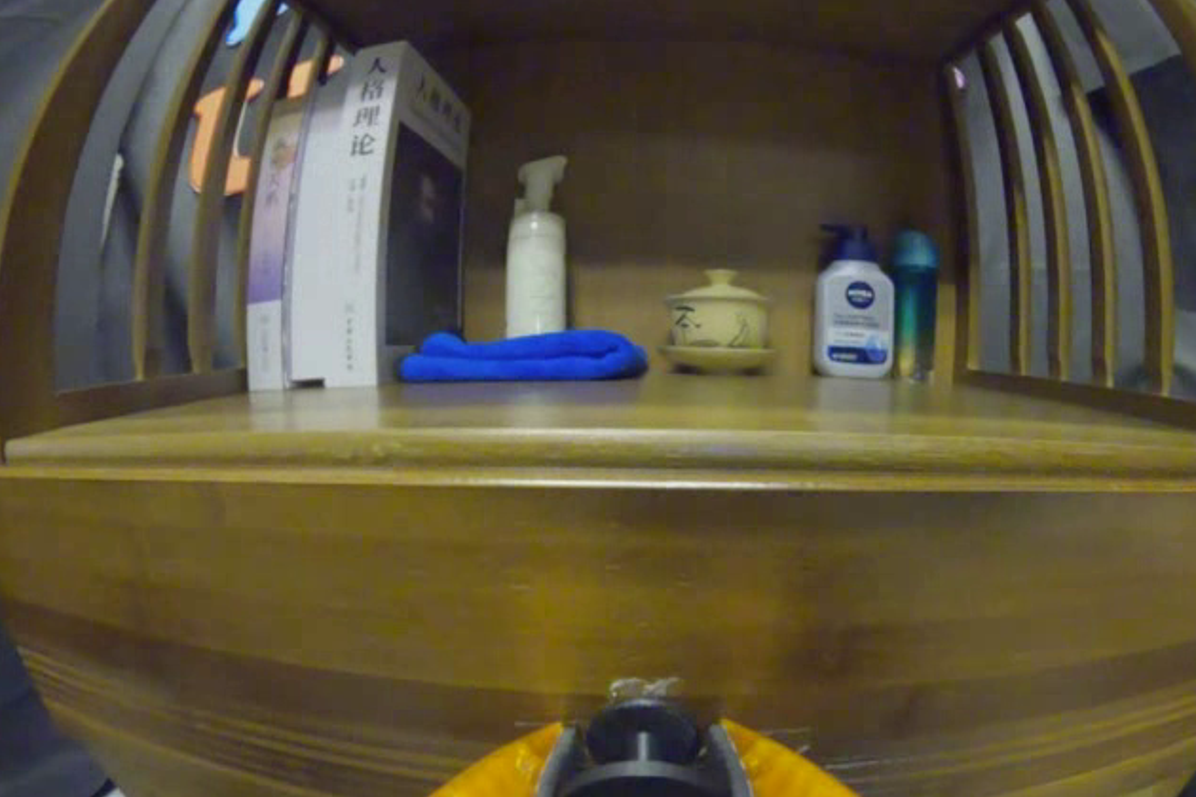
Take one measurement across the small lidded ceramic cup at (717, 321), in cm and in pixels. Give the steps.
True size ~ 6.8 cm
Edges: (669, 321), (767, 321)
Apparent size = 767 - 669 = 98 px
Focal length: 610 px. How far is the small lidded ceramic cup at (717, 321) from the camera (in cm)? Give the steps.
Depth = focal length * true size / apparent size = 610 * 6.8 / 98 = 42.3 cm
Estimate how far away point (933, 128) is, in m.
0.41
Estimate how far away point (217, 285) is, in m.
0.29
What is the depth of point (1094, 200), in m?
0.24
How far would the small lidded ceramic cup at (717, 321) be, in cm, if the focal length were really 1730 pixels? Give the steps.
Depth = focal length * true size / apparent size = 1730 * 6.8 / 98 = 120.0 cm
